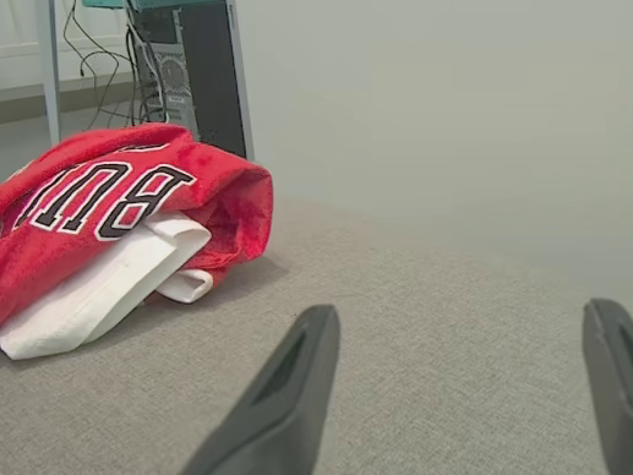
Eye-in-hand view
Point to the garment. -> 38,256
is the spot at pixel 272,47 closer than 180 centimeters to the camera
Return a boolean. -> True
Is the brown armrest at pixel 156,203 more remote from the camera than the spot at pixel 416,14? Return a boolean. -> Brown armrest not visible
